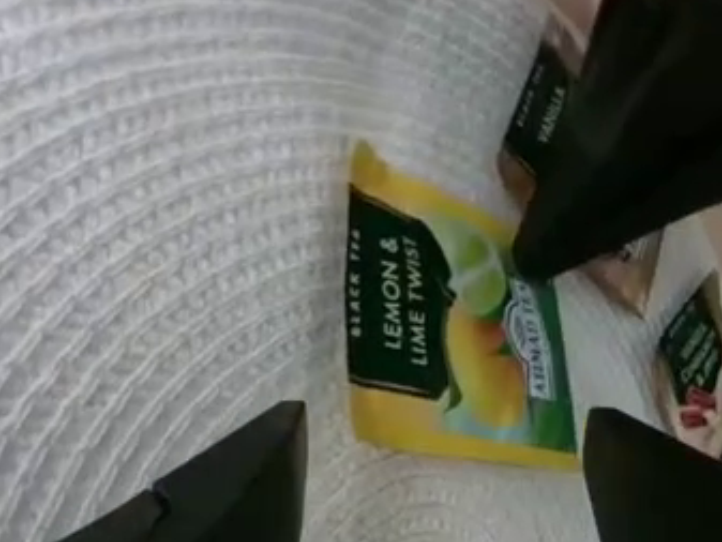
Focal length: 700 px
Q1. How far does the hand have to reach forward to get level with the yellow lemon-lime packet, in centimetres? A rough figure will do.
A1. 6 cm or so.

